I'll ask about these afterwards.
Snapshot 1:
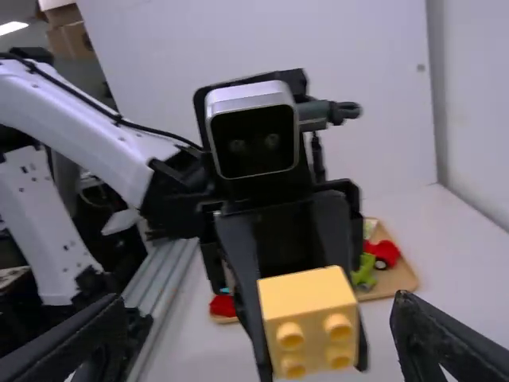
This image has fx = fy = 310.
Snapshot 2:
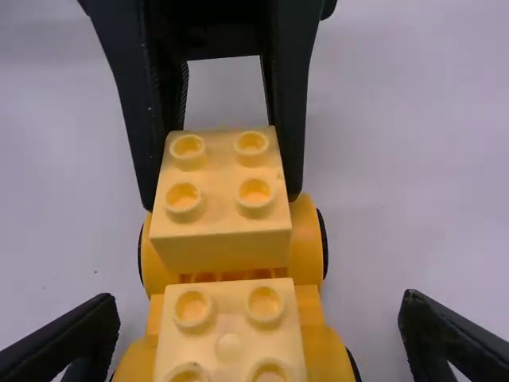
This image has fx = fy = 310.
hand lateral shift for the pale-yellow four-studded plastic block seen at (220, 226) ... 0.9 cm to the left
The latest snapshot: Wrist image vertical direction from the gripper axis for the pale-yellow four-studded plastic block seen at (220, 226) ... up
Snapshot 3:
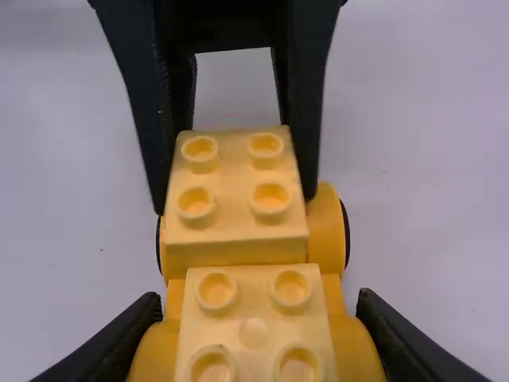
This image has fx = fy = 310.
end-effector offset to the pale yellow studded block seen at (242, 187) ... 0.4 cm to the left / 3.9 cm up / 0.4 cm forward
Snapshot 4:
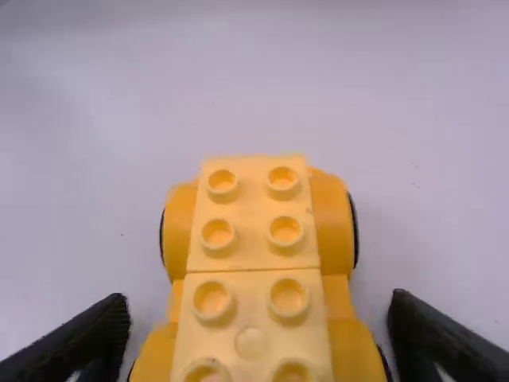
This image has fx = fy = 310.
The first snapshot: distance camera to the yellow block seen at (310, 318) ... 10.2 cm
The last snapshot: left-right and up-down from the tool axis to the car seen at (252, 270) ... 0.1 cm to the left / 2.5 cm up
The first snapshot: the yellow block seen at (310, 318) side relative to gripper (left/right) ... right
